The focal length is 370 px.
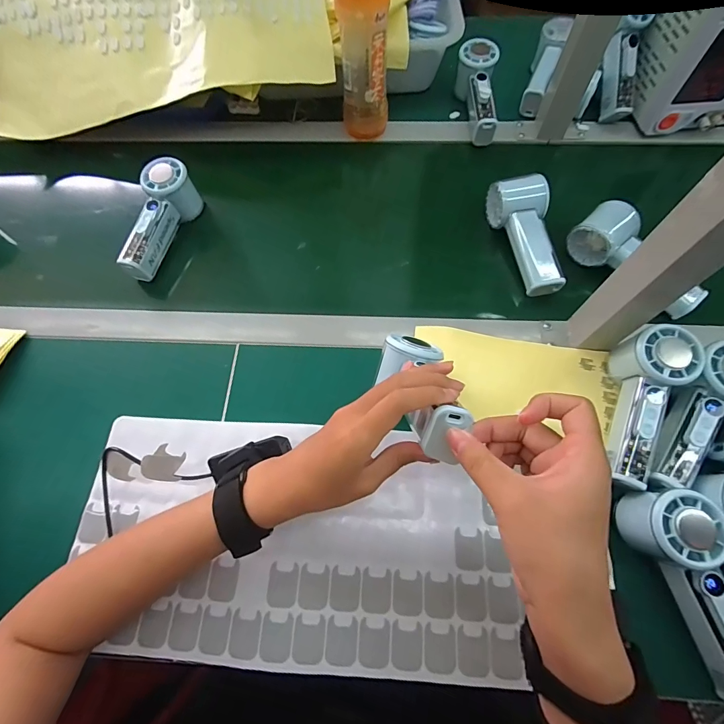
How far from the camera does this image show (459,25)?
0.528 metres

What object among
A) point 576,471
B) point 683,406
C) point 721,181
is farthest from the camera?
point 683,406

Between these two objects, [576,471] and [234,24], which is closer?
[576,471]

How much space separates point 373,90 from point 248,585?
58.9 centimetres

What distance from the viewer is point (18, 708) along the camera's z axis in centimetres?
23.1

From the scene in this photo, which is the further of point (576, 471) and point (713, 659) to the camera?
point (713, 659)

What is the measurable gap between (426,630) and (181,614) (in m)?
0.208

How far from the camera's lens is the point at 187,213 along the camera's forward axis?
0.504 m

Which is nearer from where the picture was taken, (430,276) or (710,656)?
(710,656)

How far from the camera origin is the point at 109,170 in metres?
0.709

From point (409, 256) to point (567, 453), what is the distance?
1.028m

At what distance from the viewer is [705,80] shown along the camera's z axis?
0.462 metres

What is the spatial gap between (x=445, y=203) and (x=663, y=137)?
1.899ft

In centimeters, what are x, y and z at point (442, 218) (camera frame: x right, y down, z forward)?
(23.2, -41.5, 107.7)

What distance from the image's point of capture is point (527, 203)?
448 millimetres

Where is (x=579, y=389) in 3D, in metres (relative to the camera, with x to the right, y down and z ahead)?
(0.227, 0.029, 0.387)

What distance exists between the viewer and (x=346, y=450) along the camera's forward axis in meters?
0.249

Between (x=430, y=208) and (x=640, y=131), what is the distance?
0.592 metres

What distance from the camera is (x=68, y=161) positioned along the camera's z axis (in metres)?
0.665

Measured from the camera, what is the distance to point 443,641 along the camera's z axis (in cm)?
30.5

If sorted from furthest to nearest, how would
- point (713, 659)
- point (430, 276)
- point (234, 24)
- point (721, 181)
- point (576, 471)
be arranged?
point (430, 276) > point (234, 24) > point (713, 659) > point (721, 181) > point (576, 471)

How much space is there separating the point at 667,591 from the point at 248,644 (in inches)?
13.93

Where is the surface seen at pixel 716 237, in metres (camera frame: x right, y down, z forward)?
(0.236, -0.083, 0.248)
